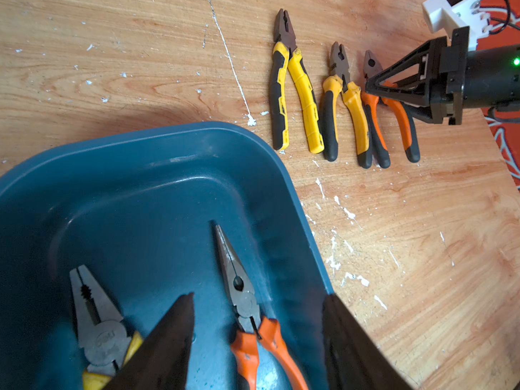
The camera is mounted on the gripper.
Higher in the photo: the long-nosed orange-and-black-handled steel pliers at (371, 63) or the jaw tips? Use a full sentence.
The long-nosed orange-and-black-handled steel pliers at (371, 63) is higher in the photo.

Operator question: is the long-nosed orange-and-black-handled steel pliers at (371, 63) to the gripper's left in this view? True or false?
False

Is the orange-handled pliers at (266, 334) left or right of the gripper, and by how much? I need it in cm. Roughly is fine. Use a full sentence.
I need to move sideways to line up with the orange-handled pliers at (266, 334), and the move is 1 cm to the right.

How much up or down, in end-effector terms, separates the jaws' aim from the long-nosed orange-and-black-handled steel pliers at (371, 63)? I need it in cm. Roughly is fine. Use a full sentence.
Seen from the wrist camera, the long-nosed orange-and-black-handled steel pliers at (371, 63) sit off the gripper axis vertically, at 6 cm up.

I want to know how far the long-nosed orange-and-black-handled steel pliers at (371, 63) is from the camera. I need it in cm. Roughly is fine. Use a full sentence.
From where the picture was taken, the long-nosed orange-and-black-handled steel pliers at (371, 63) are about 35 cm away.

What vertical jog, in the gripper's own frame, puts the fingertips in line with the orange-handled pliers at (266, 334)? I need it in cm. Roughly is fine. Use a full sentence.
In the tool frame, the up-or-down offset from the tool line to the orange-handled pliers at (266, 334) is 9 cm down.

